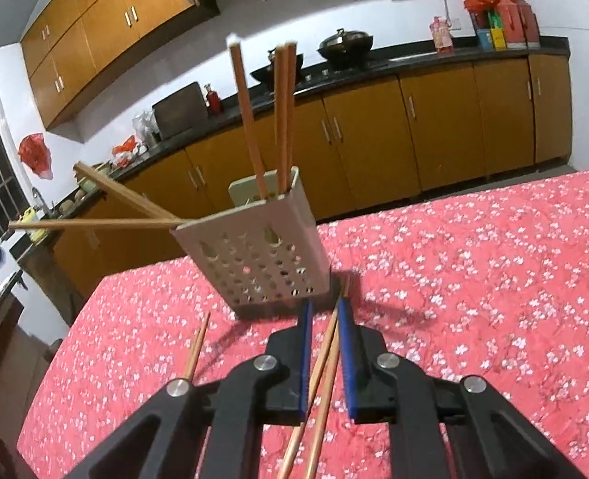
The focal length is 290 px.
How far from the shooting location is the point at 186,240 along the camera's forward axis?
10.54 inches

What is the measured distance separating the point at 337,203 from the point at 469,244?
1251mm

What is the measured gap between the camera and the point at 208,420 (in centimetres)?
6.7

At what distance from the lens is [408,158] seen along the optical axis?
4.395 feet

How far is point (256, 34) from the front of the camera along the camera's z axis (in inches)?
58.75

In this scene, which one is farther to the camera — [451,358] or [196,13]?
[196,13]

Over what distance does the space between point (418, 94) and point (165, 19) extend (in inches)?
58.08

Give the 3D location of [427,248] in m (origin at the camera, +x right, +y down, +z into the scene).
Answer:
(0.162, 0.011, 0.320)

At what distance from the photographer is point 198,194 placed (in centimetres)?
154.8

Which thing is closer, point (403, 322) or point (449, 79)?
point (403, 322)

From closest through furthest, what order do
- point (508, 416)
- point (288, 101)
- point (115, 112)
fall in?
1. point (508, 416)
2. point (288, 101)
3. point (115, 112)

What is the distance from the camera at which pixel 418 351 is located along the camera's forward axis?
0.219m

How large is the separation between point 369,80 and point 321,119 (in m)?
0.298

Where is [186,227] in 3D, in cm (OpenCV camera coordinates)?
(-10.3, -1.1, 25.6)

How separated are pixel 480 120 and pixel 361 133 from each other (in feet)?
2.169

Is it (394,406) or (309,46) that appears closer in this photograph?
(394,406)

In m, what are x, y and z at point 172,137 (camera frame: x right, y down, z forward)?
(-0.873, -0.705, 1.778)

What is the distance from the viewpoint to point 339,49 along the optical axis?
124.1 centimetres

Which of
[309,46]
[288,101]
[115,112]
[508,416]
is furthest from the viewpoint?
[115,112]

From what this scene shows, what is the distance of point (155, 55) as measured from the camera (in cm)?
158.4

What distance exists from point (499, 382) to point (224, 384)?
21.5 centimetres

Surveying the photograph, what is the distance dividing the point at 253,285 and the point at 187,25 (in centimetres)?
191.8

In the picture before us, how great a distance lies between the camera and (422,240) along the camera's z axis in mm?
334
